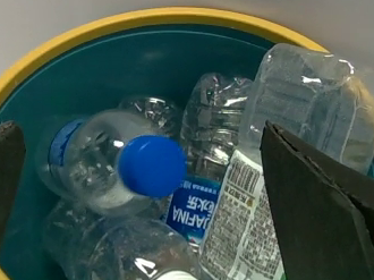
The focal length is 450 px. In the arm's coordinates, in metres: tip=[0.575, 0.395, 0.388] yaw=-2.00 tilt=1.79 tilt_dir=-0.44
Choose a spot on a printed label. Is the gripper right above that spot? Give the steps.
Printed label: at (240, 232)
Where the gripper would land: (149, 276)
Error right in the image ≈ 0.049 m
Error up in the image ≈ 0.031 m
Image right, in the arm's axes = (cos(yaw), sin(yaw)) = (cos(-2.00), sin(-2.00)) = (-0.416, -0.909)
Image up, in the arm's axes = (-sin(yaw), cos(yaw)) = (0.909, -0.416)
Move = error right × image right + error up × image up = 0.049 × (-0.416, -0.909) + 0.031 × (0.909, -0.416) = (0.008, -0.057) m
Goal = tip + move = (0.575, 0.395) + (0.008, -0.057) = (0.583, 0.338) m
Length of the move = √(0.008² + (-0.057)²) = 0.058 m
Lined up (within 0.02 m)? 0.058 ≥ 0.02, so no
